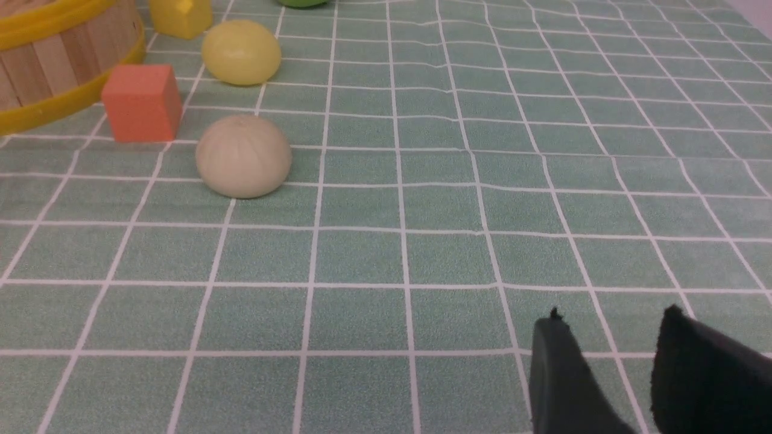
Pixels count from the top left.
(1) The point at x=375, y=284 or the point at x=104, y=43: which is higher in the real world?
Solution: point at x=104, y=43
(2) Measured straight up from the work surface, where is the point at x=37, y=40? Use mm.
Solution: 56
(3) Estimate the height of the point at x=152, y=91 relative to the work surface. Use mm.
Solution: 35
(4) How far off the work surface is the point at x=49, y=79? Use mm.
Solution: 29
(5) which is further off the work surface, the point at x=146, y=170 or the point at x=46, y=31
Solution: point at x=46, y=31
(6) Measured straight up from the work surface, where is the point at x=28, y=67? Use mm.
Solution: 42
